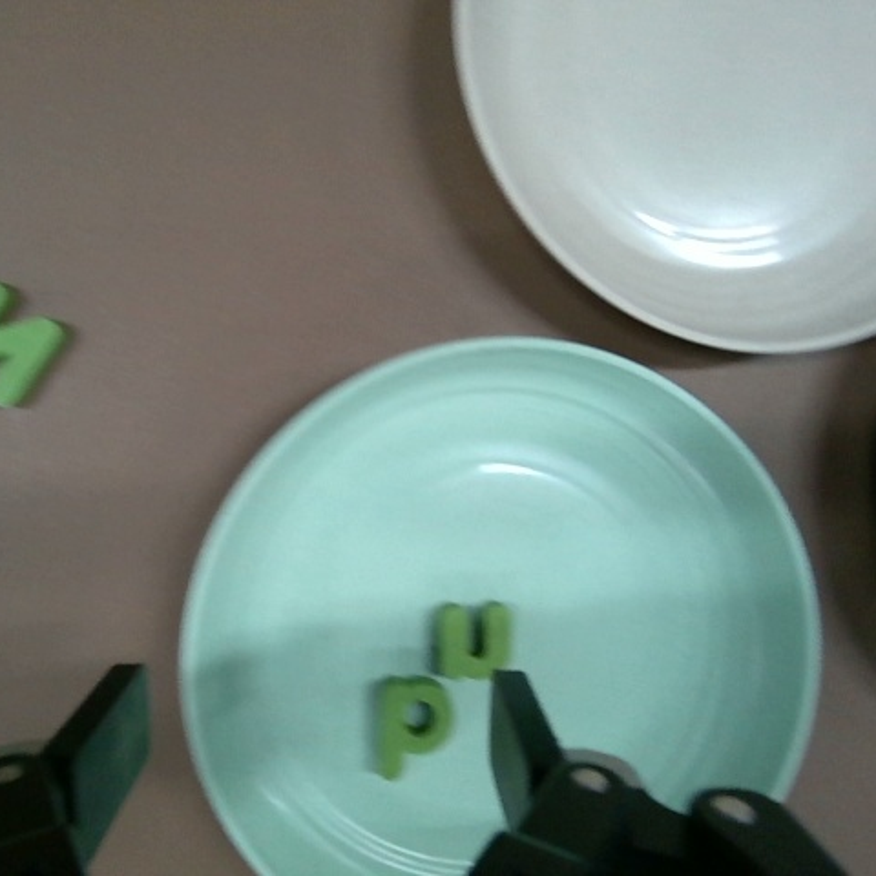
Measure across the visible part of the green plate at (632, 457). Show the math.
Physical span ≈ 19.6 cm
Edge pixels: (179, 673), (796, 529)
Span in the image = sqrt((796 - 179)^2 + (673 - 529)^2) = 634 px
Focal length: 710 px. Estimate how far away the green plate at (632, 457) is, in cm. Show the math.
Depth = focal length * physical span / span in the image = 710 * 19.6 / 634 = 21.9 cm
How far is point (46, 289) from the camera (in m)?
0.226
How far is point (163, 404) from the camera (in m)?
0.231
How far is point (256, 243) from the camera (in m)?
0.232
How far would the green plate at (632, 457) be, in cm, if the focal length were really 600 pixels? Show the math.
Depth = focal length * physical span / span in the image = 600 * 19.6 / 634 = 18.5 cm
